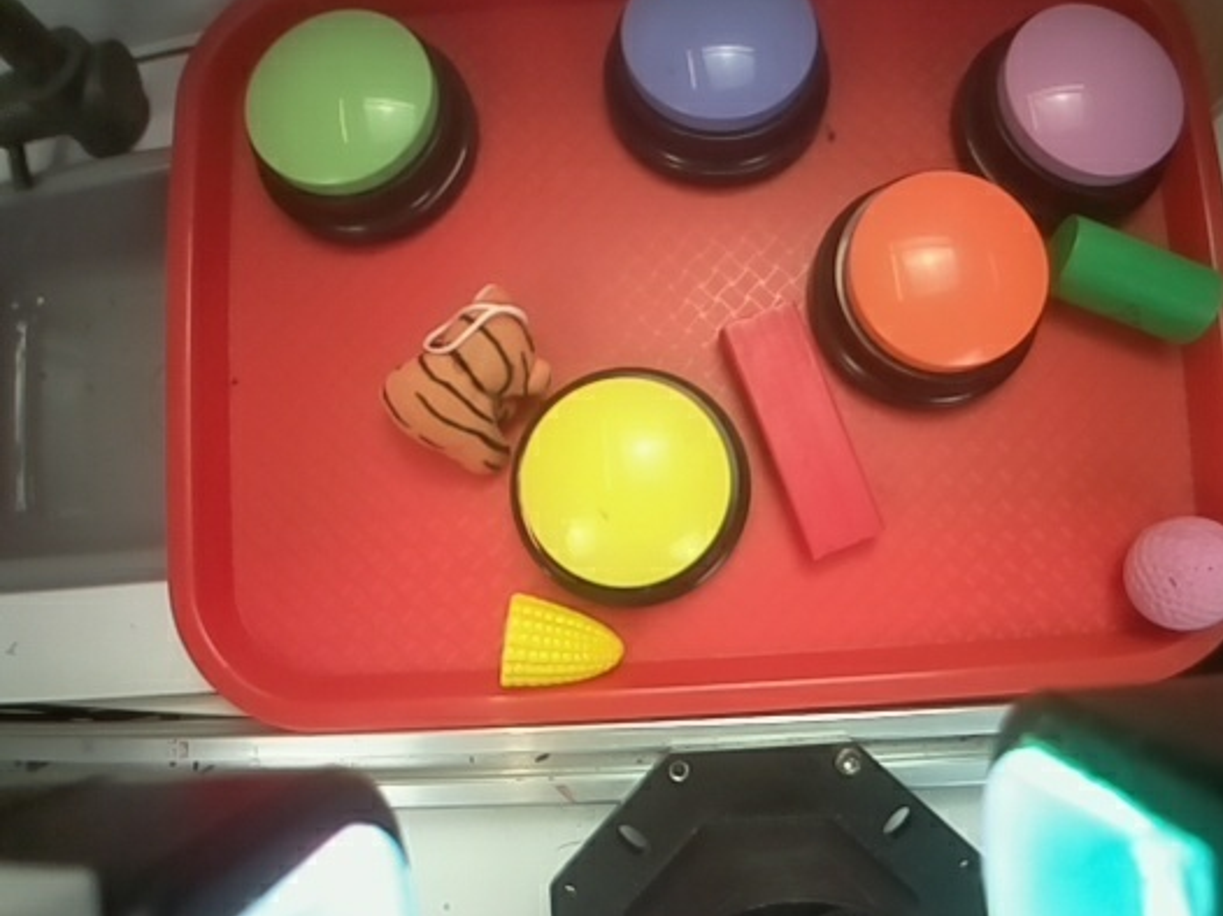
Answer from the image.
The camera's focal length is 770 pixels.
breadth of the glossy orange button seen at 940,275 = 2.9 inches.
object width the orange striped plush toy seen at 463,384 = 2.0 inches.
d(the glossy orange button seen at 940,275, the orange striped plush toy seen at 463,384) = 6.5 inches.
